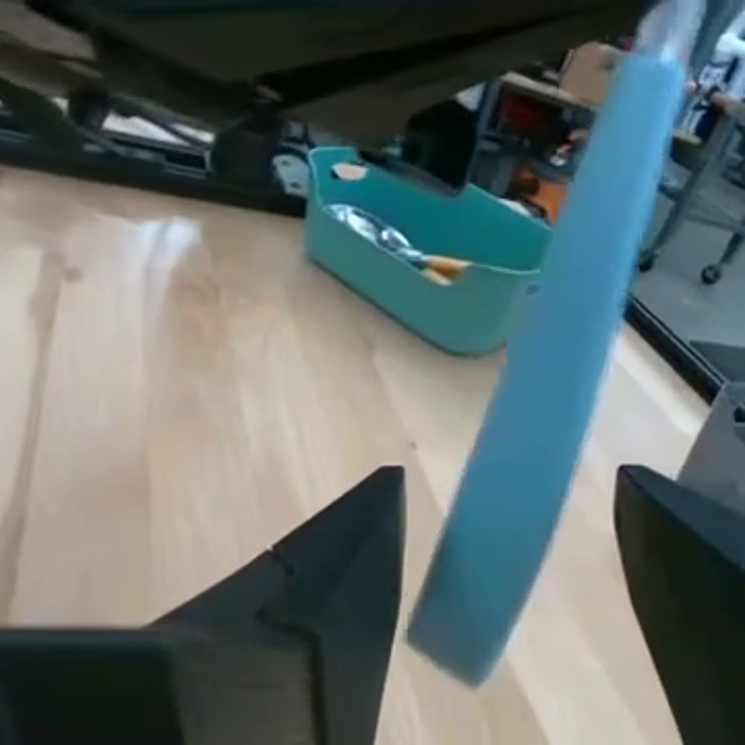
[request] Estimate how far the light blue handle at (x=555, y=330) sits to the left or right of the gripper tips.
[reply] Right by 5 millimeters.
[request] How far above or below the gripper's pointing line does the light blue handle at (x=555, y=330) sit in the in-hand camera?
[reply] Up by 28 millimeters.
